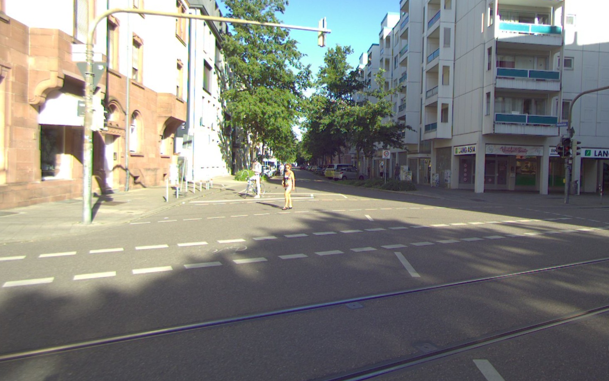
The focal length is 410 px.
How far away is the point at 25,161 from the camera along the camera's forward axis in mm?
13204

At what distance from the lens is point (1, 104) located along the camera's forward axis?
12139 millimetres

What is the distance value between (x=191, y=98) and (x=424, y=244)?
2945 centimetres

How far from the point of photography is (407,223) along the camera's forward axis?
33.1 ft

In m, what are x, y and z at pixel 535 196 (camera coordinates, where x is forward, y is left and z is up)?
(21.44, -12.69, -0.34)

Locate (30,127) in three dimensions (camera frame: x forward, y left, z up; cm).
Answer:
(1335, 837, 189)

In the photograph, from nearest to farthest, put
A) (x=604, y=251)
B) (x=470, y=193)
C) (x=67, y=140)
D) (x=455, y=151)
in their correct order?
(x=604, y=251), (x=67, y=140), (x=470, y=193), (x=455, y=151)

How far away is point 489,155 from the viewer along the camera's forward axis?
1199 inches

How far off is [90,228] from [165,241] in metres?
3.06

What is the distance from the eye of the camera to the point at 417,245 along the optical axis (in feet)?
24.6

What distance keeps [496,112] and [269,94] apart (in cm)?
2231

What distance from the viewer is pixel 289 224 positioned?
9.76 m

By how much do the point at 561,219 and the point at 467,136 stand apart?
1677cm

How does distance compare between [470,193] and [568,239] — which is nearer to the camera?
[568,239]

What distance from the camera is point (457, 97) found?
29.0 metres

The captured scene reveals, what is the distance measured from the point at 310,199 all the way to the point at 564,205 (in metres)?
11.4

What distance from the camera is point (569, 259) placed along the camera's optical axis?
257 inches

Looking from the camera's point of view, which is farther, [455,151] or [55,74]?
[455,151]

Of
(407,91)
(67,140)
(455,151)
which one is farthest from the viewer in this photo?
(407,91)

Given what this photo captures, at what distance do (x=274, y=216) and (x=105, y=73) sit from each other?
38.6 ft

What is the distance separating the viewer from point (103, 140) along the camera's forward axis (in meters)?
19.0

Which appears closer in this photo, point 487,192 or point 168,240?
point 168,240

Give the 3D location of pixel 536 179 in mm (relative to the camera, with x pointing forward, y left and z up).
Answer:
(30558, -18182, 825)
